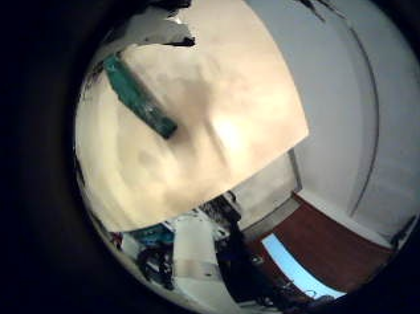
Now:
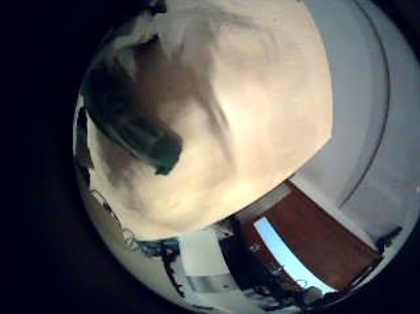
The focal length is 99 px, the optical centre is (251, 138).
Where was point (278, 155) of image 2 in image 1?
[252, 143]
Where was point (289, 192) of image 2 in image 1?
[298, 207]
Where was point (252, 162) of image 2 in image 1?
[231, 145]
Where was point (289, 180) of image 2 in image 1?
[297, 195]
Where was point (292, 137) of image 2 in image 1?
[261, 129]
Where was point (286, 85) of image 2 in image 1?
[250, 95]
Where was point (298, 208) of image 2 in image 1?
[308, 222]
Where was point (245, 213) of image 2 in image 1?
[253, 230]
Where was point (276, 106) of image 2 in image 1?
[243, 109]
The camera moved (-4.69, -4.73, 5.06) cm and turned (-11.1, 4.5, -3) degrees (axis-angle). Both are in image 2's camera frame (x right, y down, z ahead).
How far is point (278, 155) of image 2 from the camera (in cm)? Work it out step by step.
Same point in image 1: (252, 143)
Lens distortion: small
Without the rotation = (252, 143) rotated by (11.1, -4.5, 3) degrees = (244, 124)
Parallax in x = 244 - 278 = -34 px
Pixels from centre = 244 - 251 = -7 px
Depth = (focal length * move right - pixels from centre * move ahead) / parallax = (99 * (-4.69) - (-7) * 5.06) / (-34) = (-464.31 - (-35.42)) / (-34) = -428.89 / (-34) = 12.6 cm
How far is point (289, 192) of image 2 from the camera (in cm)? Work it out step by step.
Same point in image 1: (298, 207)
Lens distortion: too large to triangulate
Depth by eye ≈ 124.7 cm
